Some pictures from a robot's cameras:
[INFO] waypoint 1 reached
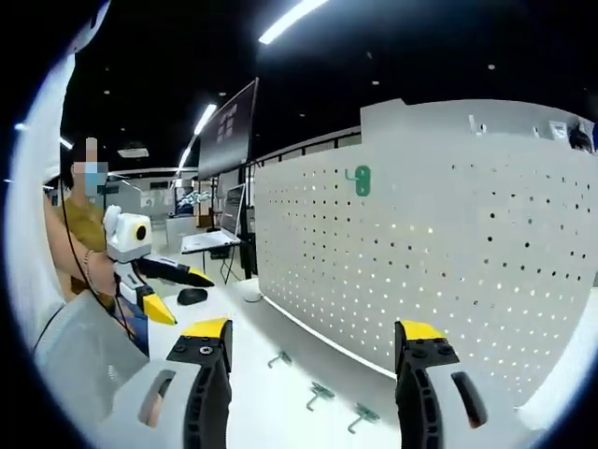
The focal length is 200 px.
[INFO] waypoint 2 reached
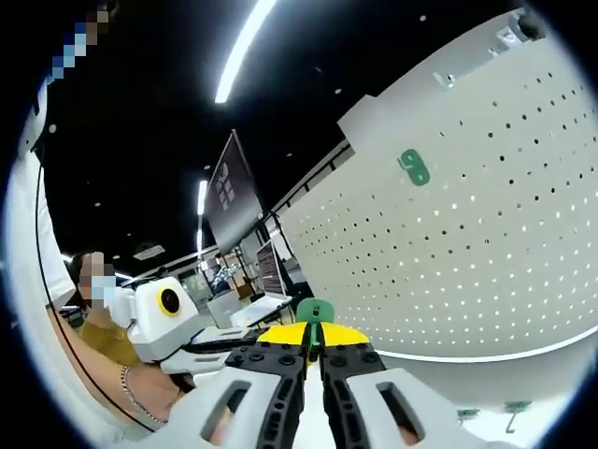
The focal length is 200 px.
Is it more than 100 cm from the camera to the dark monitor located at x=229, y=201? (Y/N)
N
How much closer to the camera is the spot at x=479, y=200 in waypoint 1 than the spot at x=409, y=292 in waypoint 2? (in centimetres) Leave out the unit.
10.3
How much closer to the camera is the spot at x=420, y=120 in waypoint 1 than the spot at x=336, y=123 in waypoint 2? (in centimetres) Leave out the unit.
76.2
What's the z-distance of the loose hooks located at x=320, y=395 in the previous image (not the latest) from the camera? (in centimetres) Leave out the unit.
22.7
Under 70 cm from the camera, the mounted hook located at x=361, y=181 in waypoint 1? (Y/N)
Y
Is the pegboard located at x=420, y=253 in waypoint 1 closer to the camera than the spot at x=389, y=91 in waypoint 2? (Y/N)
Y
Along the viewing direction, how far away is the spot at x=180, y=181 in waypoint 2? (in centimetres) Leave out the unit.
271.6
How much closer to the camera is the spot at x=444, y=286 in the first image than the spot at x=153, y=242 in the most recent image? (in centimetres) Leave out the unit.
390.4
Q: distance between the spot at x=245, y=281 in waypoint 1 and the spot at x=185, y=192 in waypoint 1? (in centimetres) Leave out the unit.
464.4
